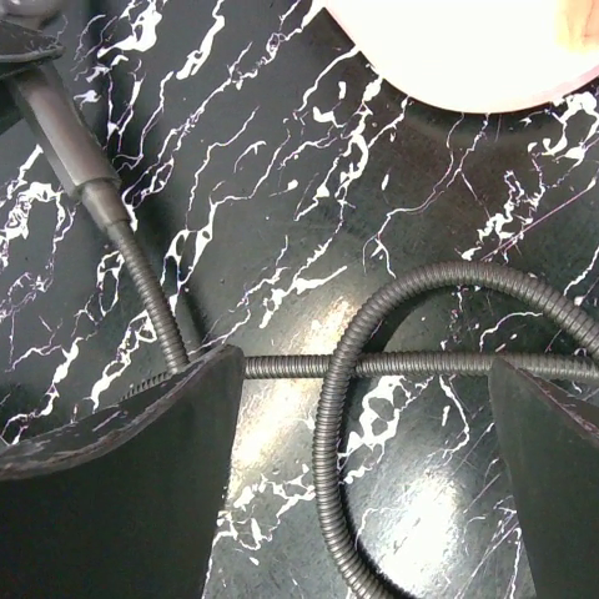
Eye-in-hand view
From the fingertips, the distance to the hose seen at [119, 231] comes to 21.7 cm.
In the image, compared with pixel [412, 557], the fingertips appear higher.
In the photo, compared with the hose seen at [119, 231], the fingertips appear lower.
